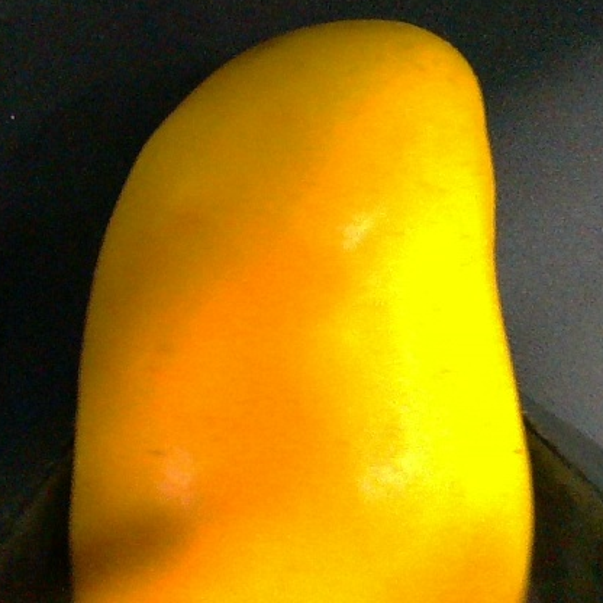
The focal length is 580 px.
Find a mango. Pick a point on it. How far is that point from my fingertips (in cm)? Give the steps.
Where the fingertips would meet: pixel (282, 391), depth ≈ 10.0 cm
Mango: pixel (309, 344), depth ≈ 6.3 cm
Ahead = object depth − fingertip depth = 6.3 − 10.0 = -3.7 cm
Right of the fingertips ≈ 0.0 cm
Down from the fingertips ≈ -1.4 cm
Total distance = √(ahead² + right² + down²) = √((-3.7)² + 0.0² + (-1.4)²) = 4.0 cm
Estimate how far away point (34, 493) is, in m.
0.069
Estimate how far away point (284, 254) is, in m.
0.064
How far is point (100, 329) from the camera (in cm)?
7.2
